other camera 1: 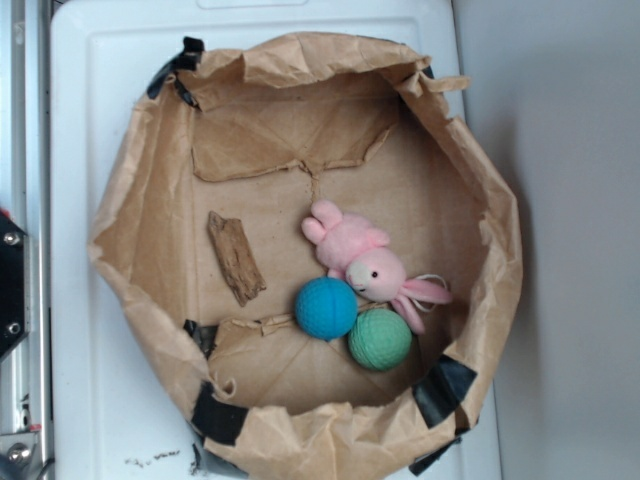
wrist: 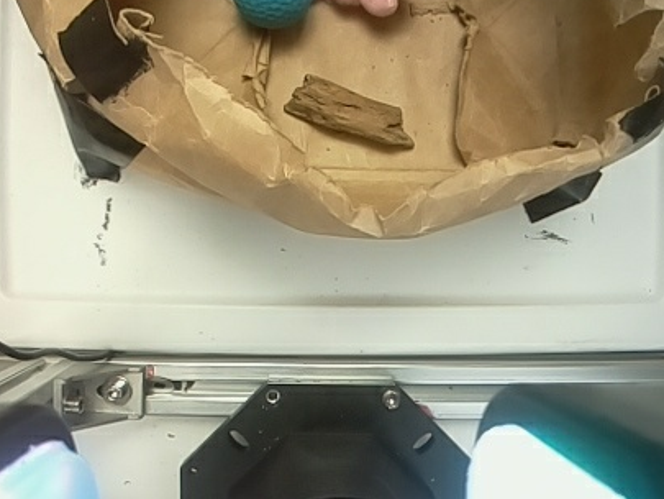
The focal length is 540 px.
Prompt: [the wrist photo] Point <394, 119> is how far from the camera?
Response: 11.0 inches

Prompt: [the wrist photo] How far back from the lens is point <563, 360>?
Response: 11.9 inches

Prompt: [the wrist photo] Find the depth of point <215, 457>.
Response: 10.6 inches

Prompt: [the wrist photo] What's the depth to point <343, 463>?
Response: 9.2 inches

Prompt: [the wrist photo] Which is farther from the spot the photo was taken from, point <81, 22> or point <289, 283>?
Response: point <289, 283>

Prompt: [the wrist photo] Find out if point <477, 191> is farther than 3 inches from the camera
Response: yep

